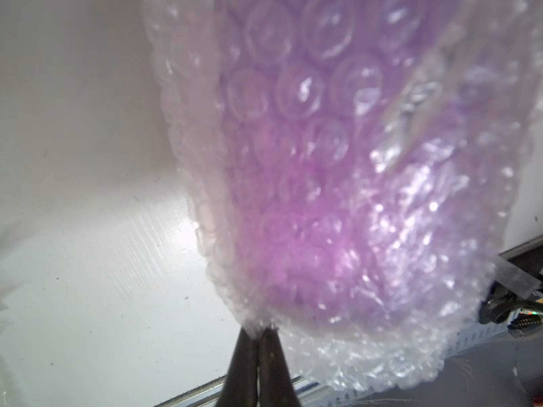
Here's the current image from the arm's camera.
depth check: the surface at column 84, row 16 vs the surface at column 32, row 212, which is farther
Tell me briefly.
Probably the surface at column 32, row 212.
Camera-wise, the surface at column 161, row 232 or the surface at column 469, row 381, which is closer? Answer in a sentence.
It looks like the surface at column 161, row 232 is nearer.
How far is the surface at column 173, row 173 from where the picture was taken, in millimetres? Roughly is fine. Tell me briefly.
Approximately 137 mm.
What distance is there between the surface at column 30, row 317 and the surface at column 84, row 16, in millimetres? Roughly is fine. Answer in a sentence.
That's roughly 179 mm.
